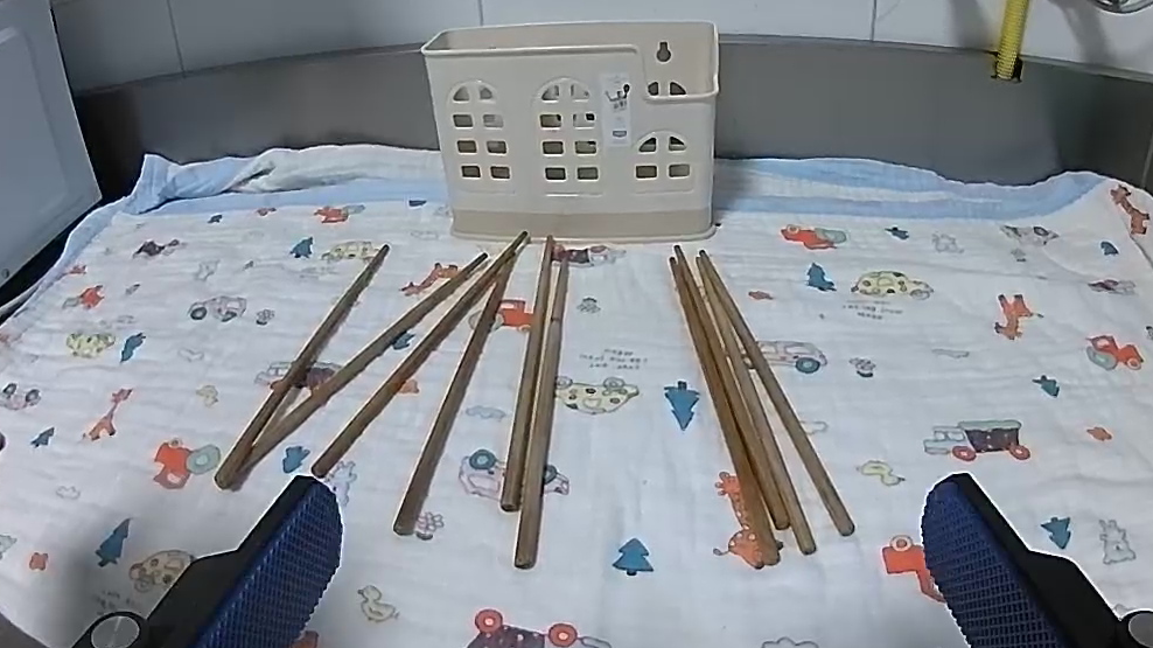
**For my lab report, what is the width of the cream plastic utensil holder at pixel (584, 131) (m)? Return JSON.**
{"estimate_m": 0.188}

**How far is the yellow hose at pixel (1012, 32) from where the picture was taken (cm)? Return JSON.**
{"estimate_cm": 52.6}

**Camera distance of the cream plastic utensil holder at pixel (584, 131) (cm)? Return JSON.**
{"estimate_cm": 46.7}

